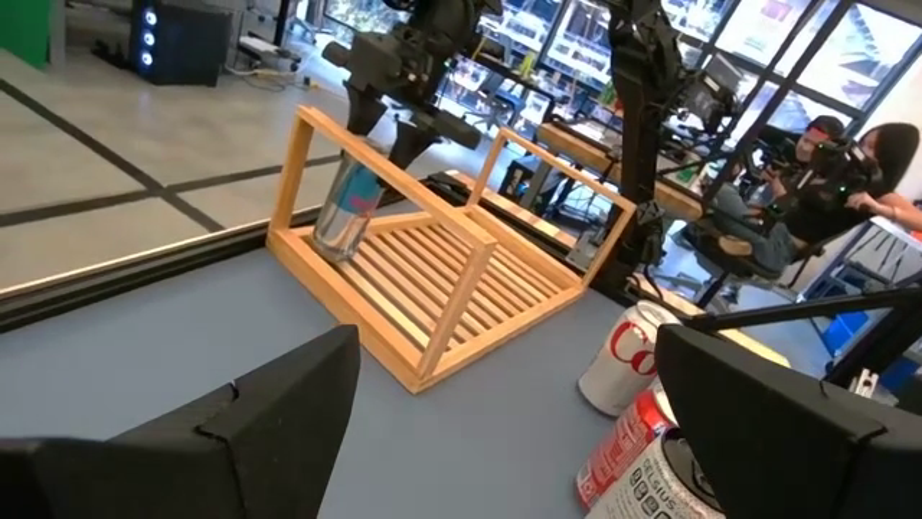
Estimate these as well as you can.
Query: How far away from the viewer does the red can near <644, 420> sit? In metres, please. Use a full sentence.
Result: The red can near <644, 420> appears at a camera distance of 0.346 metres.
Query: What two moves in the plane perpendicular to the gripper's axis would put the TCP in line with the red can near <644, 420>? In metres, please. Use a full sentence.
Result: You point straight at the red can near <644, 420> after moving 0.123 metres to the right and 0.172 metres down.
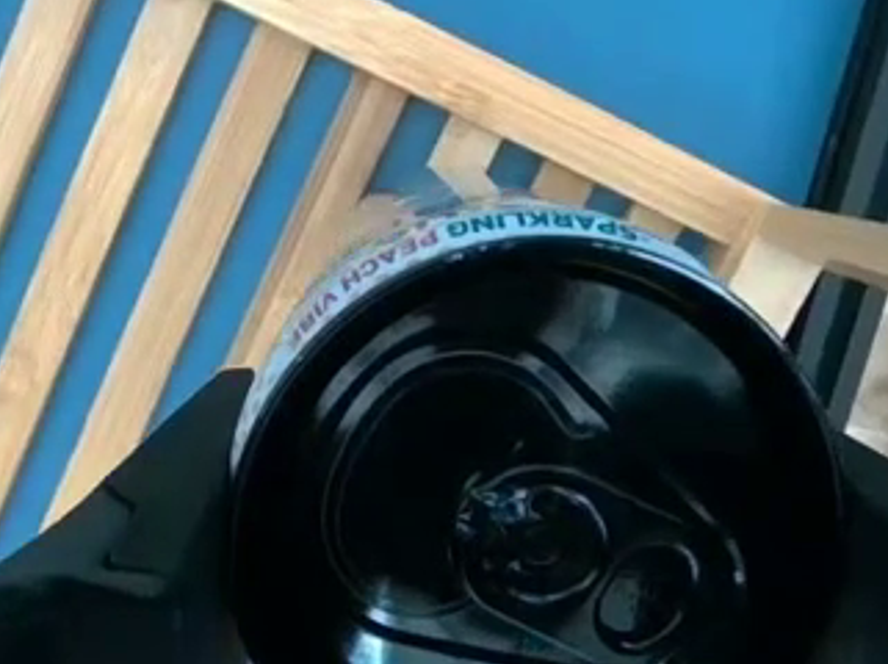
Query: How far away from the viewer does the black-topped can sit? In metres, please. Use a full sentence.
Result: The black-topped can appears at a camera distance of 0.077 metres.
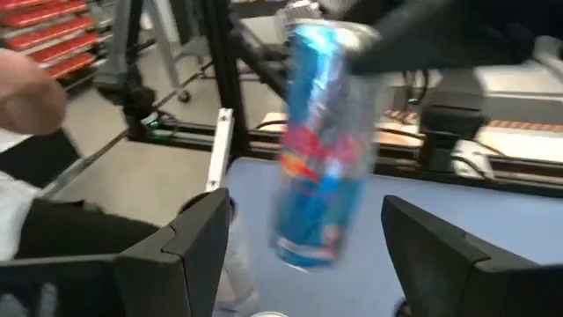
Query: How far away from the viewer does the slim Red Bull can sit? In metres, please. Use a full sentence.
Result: The slim Red Bull can appears at a camera distance of 0.152 metres.
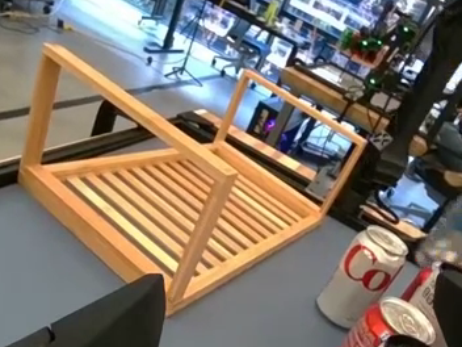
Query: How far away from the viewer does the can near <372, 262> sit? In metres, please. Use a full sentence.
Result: The can near <372, 262> appears at a camera distance of 0.470 metres.
